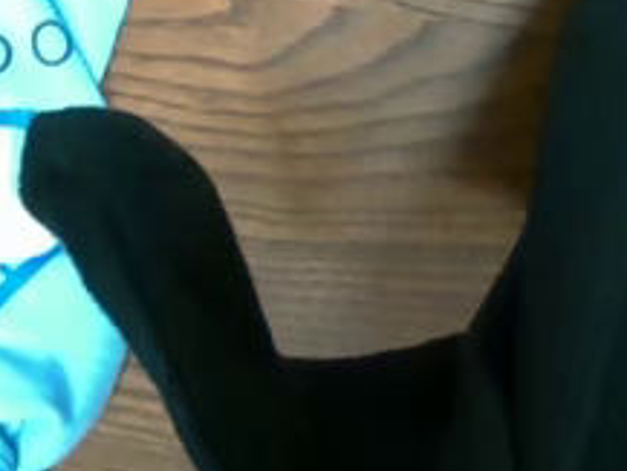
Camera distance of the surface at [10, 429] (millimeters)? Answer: 326 mm.
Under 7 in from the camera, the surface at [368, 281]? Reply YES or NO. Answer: NO.
